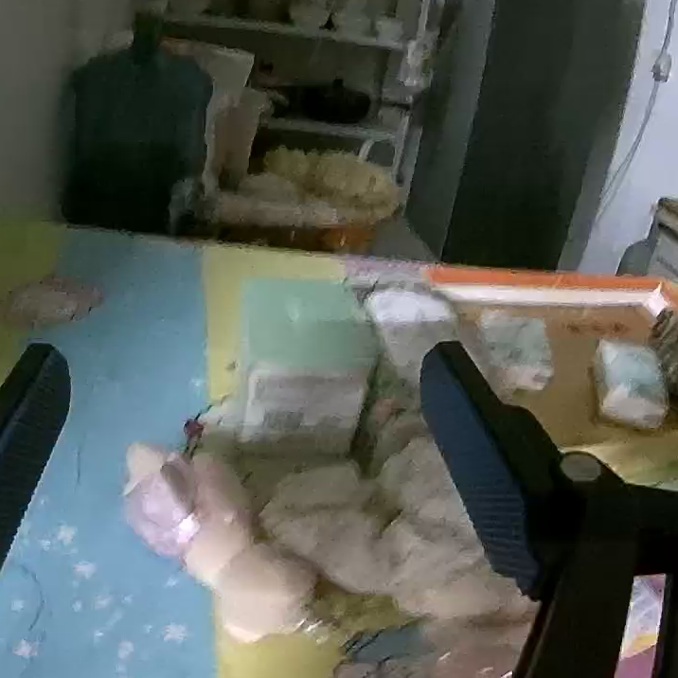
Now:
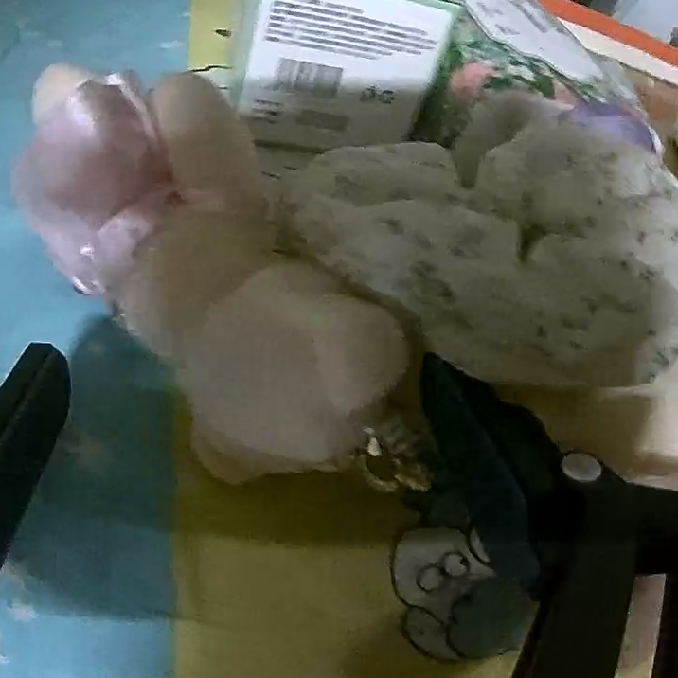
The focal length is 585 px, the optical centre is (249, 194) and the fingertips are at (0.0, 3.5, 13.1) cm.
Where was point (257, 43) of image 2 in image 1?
[250, 400]
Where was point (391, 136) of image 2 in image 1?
[337, 447]
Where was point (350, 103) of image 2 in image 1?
[310, 430]
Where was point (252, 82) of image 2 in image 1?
[249, 425]
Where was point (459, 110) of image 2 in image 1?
[374, 431]
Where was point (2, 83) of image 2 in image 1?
[90, 419]
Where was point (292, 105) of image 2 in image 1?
[273, 435]
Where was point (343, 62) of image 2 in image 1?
[303, 407]
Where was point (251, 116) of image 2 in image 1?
[250, 443]
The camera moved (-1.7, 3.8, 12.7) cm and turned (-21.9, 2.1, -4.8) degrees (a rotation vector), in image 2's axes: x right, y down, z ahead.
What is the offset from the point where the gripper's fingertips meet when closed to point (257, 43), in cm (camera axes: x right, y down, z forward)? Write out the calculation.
In image 1: (250, 400)
Lens distortion: too large to triangulate
Depth by eye ~ 17.1 cm
Right of the camera = (x - centre x) * depth / focal length = (257 - 249) * 17.1 / 585 = 0.2 cm
Down from the camera = (y - centre y) * depth / focal length = (43 - 194) * 17.1 / 585 = -4.4 cm
From the fingertips = (right, down, depth) - fingertips = (0.2, -4.4, 17.1) - (0.0, 3.5, 13.1) = (0.2, -7.9, 4.0) cm
Is that point where the fingertips would close? no
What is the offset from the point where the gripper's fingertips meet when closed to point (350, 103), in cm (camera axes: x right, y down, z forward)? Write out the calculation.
In image 1: (310, 430)
Lens distortion: too large to triangulate
Depth by eye ~ 18.4 cm
Right of the camera = (x - centre x) * depth / focal length = (350 - 249) * 18.4 / 585 = 3.2 cm
Down from the camera = (y - centre y) * depth / focal length = (103 - 194) * 18.4 / 585 = -2.9 cm
From the fingertips = (right, down, depth) - fingertips = (3.2, -2.9, 18.4) - (0.0, 3.5, 13.1) = (3.2, -6.4, 5.3) cm
Is that point where the fingertips would close? no
